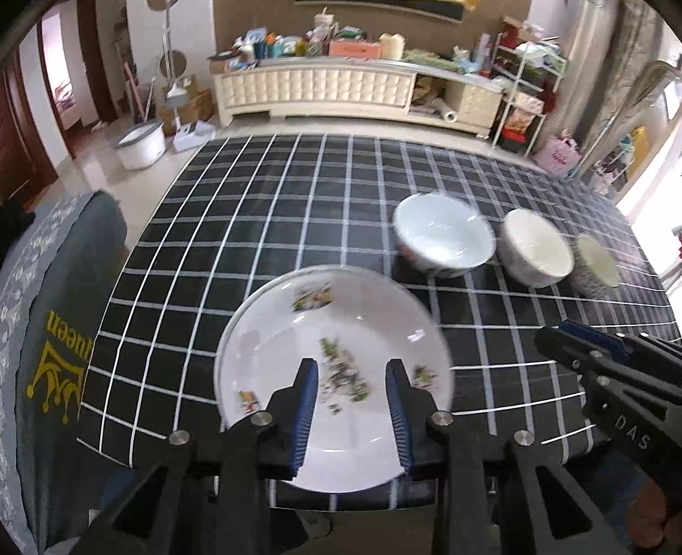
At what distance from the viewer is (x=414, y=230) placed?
30.2 cm

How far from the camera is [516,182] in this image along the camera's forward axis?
1.483 feet

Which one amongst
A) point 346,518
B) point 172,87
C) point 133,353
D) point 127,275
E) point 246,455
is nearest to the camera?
point 246,455

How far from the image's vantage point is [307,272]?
238 mm

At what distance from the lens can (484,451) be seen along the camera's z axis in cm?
6.0

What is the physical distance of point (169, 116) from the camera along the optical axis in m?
1.181

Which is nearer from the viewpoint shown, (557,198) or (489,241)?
(489,241)

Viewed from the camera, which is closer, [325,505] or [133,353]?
[325,505]

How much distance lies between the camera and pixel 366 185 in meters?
0.396

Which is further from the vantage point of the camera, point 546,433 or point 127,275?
point 127,275

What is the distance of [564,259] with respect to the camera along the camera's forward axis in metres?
0.272

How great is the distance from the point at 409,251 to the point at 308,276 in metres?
0.101

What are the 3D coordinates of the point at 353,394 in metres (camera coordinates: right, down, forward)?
(0.010, 0.092, 0.206)

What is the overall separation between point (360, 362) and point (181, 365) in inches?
6.84

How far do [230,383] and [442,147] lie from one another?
0.546 meters

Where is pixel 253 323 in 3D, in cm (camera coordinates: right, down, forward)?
(-7.4, 3.8, 22.2)

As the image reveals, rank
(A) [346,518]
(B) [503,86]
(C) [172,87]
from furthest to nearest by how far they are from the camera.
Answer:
(B) [503,86], (C) [172,87], (A) [346,518]

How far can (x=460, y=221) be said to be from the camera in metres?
0.304

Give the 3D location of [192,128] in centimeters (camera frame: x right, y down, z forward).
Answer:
(-86.3, -87.5, 127.1)

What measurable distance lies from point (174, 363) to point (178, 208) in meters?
0.242

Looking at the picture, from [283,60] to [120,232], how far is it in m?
1.226

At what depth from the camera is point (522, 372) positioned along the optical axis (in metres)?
0.237

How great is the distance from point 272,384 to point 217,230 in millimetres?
219
